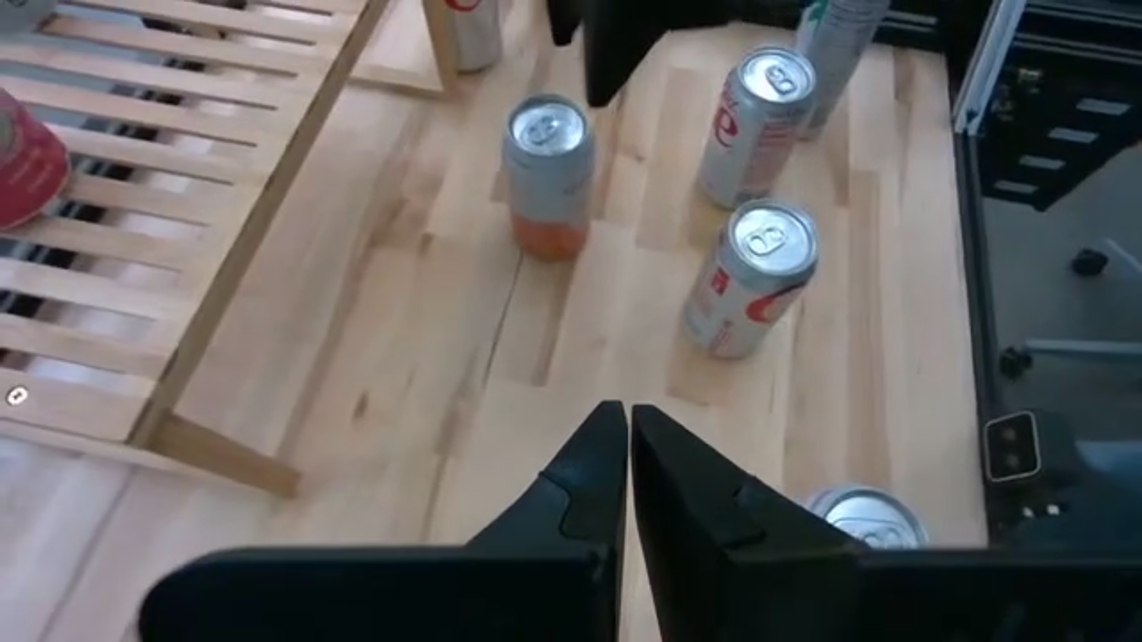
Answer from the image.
Q: To end up at the silver can located at column 834, row 47, should the tall can located at column 548, row 139 be nudged left or right?
A: right
Q: Is the gripper opening of 0.9 inches too narrow to fit around the tall can located at column 548, row 139?
A: yes
